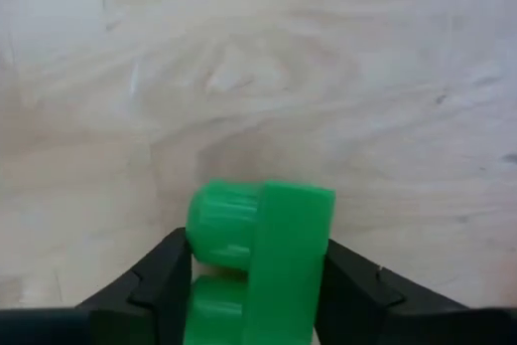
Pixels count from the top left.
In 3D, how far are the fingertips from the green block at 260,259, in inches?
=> 0.8 in
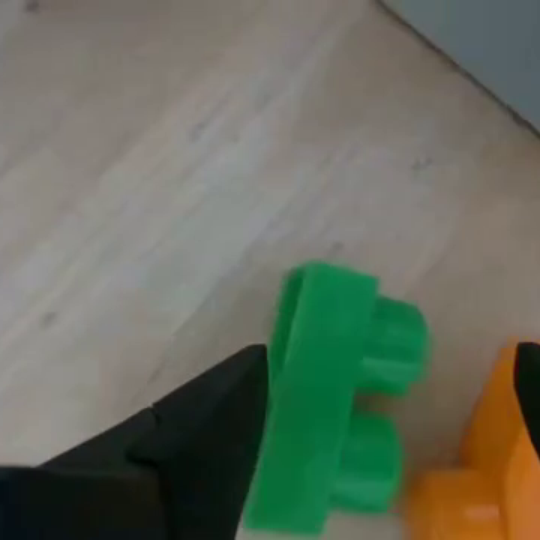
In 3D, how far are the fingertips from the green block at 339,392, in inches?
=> 0.6 in
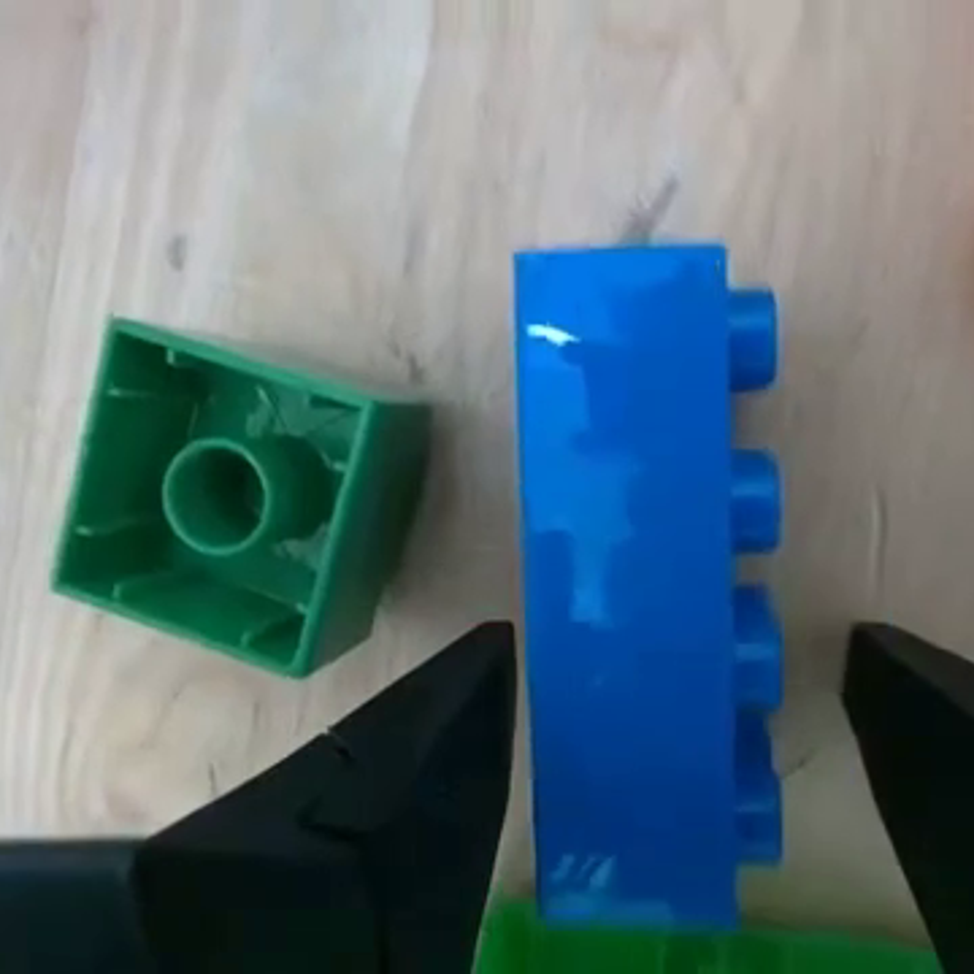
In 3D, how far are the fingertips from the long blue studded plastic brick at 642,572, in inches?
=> 1.2 in
